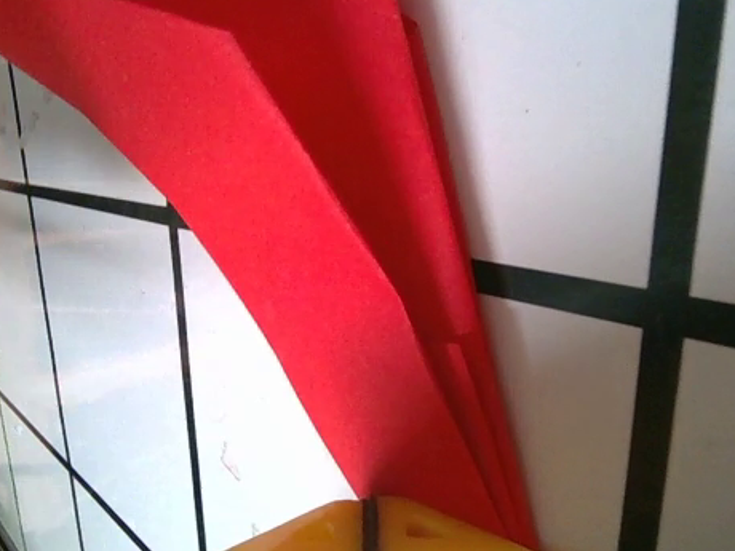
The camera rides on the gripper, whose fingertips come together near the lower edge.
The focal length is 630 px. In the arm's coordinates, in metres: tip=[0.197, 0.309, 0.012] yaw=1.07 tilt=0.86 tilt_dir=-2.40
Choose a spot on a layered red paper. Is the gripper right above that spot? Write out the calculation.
Layered red paper: pixel (237, 47)
Spot straight below the gripper: (395, 523)
Gap right in the picture ≈ -0.014 m
Gap up in the picture ≈ 0.069 m
Picture right, in the arm's axes = (cos(yaw), sin(yaw)) = (cos(1.07), sin(1.07)) = (0.480, 0.877)
Picture up, in the arm's axes = (-sin(yaw), cos(yaw)) = (-0.877, 0.480)
Move = gap right × picture right + gap up × picture up = -0.014 × (0.480, 0.877) + 0.069 × (-0.877, 0.480) = (-0.067, 0.021) m
Target = tip + move = (0.197, 0.309) + (-0.067, 0.021) = (0.130, 0.330) m
Distance to move = √((-0.067)² + 0.021²) = 0.070 m
Lined up (within 0.02 m)? 0.070 ≥ 0.02, so no
